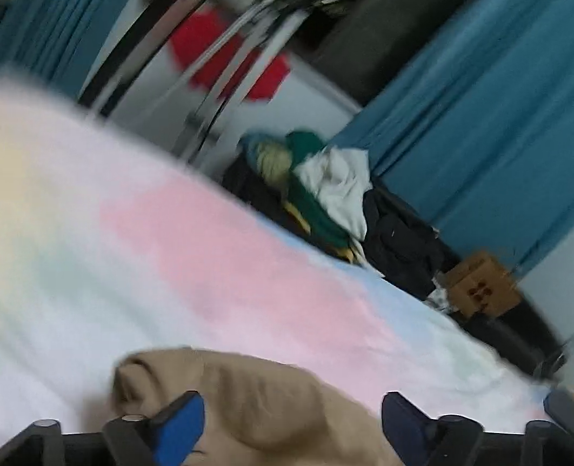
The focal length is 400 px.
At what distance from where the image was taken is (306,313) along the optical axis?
1.458 feet

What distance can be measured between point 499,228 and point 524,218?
15.9 cm

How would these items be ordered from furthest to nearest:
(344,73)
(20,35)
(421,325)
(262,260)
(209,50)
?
(344,73)
(20,35)
(209,50)
(421,325)
(262,260)

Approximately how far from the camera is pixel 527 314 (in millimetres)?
1652

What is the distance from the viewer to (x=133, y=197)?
0.387m

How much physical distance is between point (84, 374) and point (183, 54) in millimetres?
1114

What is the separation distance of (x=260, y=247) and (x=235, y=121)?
1.201 m

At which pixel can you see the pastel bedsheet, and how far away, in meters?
(74, 261), 0.277 meters

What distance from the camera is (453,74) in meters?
1.485

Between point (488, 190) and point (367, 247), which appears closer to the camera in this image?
point (367, 247)

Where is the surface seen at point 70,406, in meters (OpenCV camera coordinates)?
(-0.124, 0.093, 0.189)

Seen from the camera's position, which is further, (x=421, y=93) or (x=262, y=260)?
(x=421, y=93)

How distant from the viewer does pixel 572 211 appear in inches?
70.16

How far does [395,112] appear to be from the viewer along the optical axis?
60.37 inches

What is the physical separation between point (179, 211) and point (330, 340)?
218mm

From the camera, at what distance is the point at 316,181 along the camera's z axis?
4.094ft

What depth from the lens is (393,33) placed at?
161.0 cm

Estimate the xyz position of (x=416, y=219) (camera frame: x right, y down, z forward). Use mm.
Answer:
(449, -57, 1354)

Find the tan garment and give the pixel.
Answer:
[285,424]
